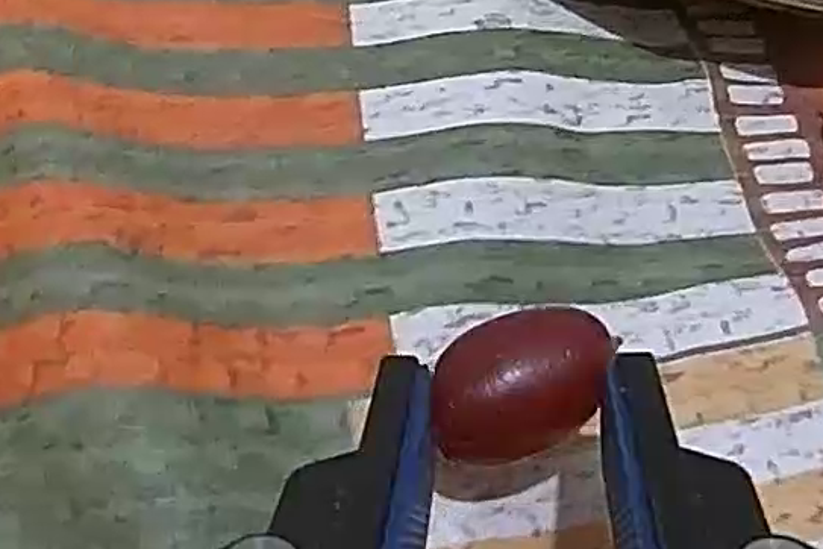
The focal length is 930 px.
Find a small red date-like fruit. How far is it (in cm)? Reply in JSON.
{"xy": [523, 382], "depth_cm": 11.9}
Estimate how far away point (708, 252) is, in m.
0.175
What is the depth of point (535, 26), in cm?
19.8
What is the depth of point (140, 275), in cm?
14.1
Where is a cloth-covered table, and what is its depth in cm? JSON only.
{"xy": [68, 79], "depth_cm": 15.9}
